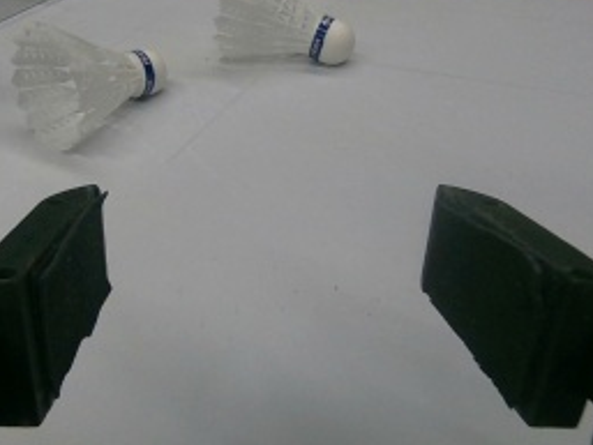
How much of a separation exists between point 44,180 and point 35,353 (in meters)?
0.183

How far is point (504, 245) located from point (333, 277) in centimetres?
10.3

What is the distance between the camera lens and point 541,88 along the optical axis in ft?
0.946

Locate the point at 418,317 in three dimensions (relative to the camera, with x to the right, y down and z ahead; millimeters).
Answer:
(39, 31, 173)

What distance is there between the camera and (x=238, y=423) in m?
0.143

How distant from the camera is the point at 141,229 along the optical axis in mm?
199

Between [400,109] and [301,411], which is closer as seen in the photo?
[301,411]

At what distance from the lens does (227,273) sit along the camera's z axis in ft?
0.603

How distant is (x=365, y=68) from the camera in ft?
1.009

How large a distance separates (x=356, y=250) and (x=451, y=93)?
0.135 m

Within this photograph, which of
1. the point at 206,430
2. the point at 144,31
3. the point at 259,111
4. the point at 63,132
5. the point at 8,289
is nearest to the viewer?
the point at 8,289

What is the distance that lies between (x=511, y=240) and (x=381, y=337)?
3.52 inches

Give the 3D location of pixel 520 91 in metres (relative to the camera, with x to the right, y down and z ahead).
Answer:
(0.119, -0.071, 0.287)

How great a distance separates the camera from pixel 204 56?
321mm

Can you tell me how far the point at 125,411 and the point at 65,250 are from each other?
8.8cm

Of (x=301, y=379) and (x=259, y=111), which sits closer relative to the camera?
(x=301, y=379)

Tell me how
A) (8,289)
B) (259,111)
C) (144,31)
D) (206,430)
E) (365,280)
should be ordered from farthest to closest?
(144,31) > (259,111) > (365,280) > (206,430) > (8,289)

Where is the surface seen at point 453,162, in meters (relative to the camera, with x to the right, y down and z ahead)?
(0.069, -0.027, 0.237)

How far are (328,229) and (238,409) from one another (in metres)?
0.082

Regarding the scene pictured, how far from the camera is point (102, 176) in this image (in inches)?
8.90

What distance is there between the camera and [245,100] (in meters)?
0.278

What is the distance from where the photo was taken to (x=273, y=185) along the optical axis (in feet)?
0.727
